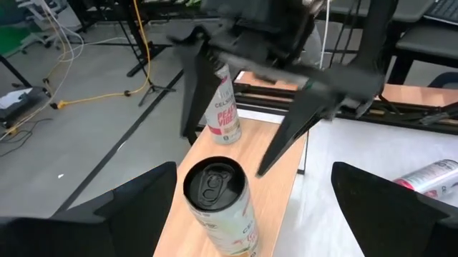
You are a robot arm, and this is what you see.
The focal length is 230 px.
the black-topped can @ [215, 185] distance from fingertips = 10 cm.
